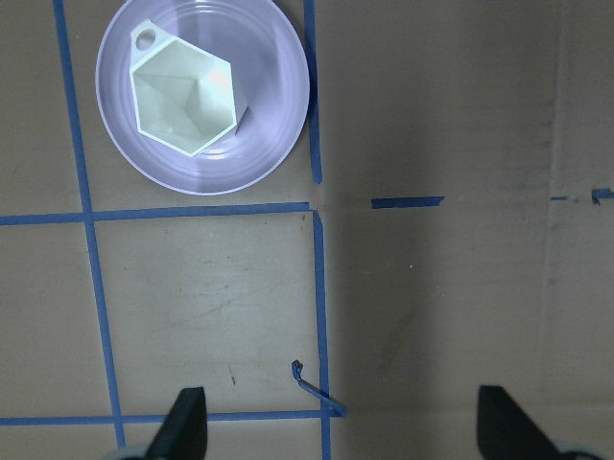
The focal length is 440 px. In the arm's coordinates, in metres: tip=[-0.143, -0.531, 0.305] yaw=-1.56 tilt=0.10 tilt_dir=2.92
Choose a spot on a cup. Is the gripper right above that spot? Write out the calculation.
Cup: pixel (181, 95)
Where the gripper would land: (328, 227)
Offset right in the image ~ -0.142 m
Offset up in the image ~ 0.134 m
Image right, in the arm's axes = (cos(yaw), sin(yaw)) = (cos(-1.56), sin(-1.56)) = (0.011, -1.000)
Image up, in the arm's axes = (-sin(yaw), cos(yaw)) = (1.000, 0.011)
Move = offset right * image right + offset up * image up = -0.142 * (0.011, -1.000) + 0.134 * (1.000, 0.011) = (0.132, 0.143) m
New position = tip + move = (-0.143, -0.531) + (0.132, 0.143) = (-0.011, -0.388) m
Distance to move = sqrt(0.132**2 + 0.143**2) = 0.195 m
Lined up (within 0.02 m)? 0.195 >= 0.02, so no
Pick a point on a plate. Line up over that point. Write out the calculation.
Plate: pixel (274, 144)
Where the gripper would land: (328, 227)
Offset right in the image ~ -0.052 m
Offset up in the image ~ 0.087 m
Image right, in the arm's axes = (cos(yaw), sin(yaw)) = (cos(-1.56), sin(-1.56)) = (0.011, -1.000)
Image up, in the arm's axes = (-sin(yaw), cos(yaw)) = (1.000, 0.011)
Move = offset right * image right + offset up * image up = -0.052 * (0.011, -1.000) + 0.087 * (1.000, 0.011) = (0.086, 0.053) m
New position = tip + move = (-0.143, -0.531) + (0.086, 0.053) = (-0.057, -0.478) m
Distance to move = sqrt(0.086**2 + 0.053**2) = 0.101 m
Lined up before the move (within 0.02 m)? 0.101 >= 0.02, so no
